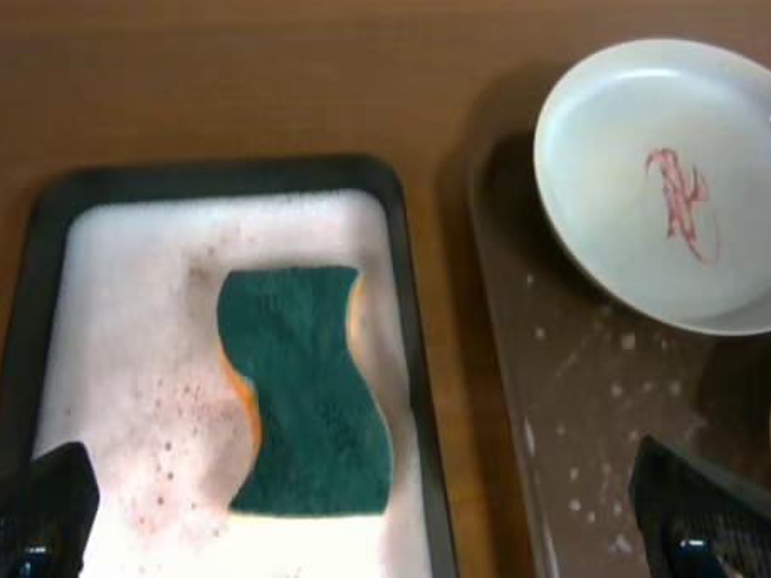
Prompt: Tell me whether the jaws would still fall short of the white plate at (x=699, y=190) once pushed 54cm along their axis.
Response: Nope

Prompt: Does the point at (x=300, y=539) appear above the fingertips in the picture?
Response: Nope.

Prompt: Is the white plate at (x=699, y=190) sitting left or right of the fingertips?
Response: For the white plate at (x=699, y=190), it's right.

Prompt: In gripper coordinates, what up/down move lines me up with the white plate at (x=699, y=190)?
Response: It's 2.5cm down in the gripper's frame.

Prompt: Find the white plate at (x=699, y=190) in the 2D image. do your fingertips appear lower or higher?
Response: The fingertips are lower in the 2D image.

